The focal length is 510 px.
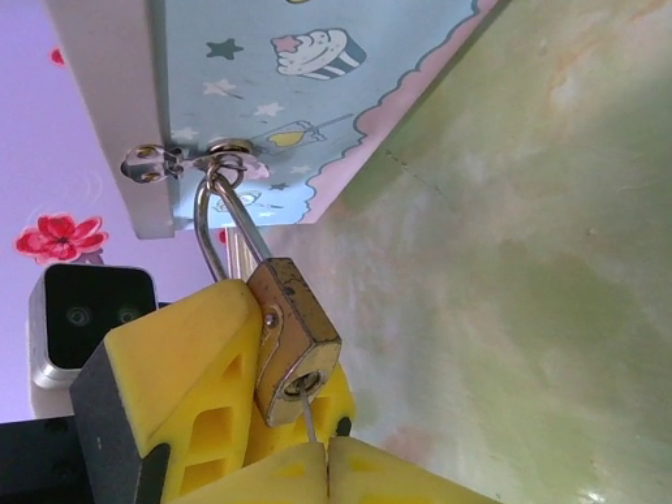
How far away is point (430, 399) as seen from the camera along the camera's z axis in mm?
163

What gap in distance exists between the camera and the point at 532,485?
0.12 meters

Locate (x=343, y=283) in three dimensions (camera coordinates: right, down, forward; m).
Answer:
(0.003, 0.014, 0.233)

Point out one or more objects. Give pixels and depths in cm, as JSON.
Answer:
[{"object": "key", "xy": [310, 421], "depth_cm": 11.8}, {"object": "padlock", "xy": [294, 337], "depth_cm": 10.3}]

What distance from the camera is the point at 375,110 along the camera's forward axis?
0.428 feet

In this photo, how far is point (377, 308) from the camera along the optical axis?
0.643 ft

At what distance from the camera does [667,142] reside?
0.08 meters

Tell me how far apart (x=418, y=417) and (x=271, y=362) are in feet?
0.28

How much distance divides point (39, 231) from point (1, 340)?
154 millimetres

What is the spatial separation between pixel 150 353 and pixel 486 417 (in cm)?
8.7

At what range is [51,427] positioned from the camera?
147 millimetres

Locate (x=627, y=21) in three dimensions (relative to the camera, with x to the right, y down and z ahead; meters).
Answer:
(0.045, -0.035, 0.080)

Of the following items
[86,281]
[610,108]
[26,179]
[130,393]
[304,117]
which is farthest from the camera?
[26,179]

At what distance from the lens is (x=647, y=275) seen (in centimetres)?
8.2

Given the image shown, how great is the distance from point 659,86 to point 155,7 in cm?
7.7

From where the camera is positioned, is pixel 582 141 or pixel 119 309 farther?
pixel 119 309

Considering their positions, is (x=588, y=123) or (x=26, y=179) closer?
(x=588, y=123)

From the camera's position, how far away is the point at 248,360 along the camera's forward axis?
0.11m
